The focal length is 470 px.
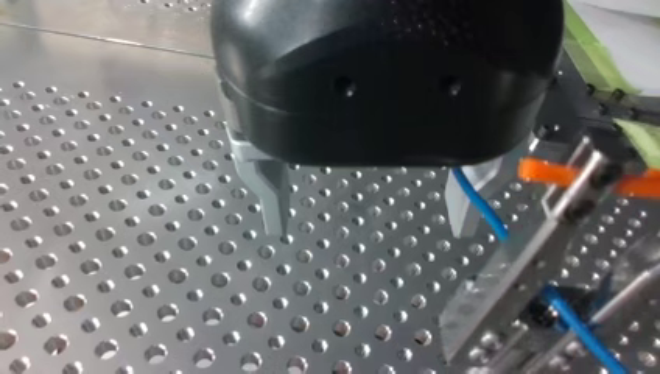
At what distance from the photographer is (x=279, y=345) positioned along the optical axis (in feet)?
0.71

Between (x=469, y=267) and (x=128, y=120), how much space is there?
0.739 feet

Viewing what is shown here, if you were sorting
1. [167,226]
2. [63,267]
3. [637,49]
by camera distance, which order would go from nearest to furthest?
[63,267]
[167,226]
[637,49]

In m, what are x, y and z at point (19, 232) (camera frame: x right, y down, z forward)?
(-0.153, 0.015, 0.229)

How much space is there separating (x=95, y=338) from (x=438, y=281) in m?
0.17

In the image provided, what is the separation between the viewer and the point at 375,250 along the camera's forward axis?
0.26m

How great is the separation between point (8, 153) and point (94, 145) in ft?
0.14

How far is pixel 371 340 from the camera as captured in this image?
0.22 m

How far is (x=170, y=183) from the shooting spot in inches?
10.64

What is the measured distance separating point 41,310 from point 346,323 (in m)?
0.14

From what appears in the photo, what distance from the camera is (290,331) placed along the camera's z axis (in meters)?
0.22

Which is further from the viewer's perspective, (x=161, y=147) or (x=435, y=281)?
(x=161, y=147)

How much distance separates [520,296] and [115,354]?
0.17 m

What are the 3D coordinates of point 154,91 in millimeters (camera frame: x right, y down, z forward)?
(-123, -75, 324)

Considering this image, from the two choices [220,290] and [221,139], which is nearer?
[220,290]

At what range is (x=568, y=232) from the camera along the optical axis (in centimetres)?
7.5

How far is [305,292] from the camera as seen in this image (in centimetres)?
23.8

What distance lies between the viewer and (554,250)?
7.8 cm

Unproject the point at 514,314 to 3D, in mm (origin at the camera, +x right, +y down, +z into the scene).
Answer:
(35, 22, 92)

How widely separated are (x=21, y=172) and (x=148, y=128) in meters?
0.07

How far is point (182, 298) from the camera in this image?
222 millimetres

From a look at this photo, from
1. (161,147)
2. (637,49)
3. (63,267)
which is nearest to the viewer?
(63,267)

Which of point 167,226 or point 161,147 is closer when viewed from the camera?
point 167,226
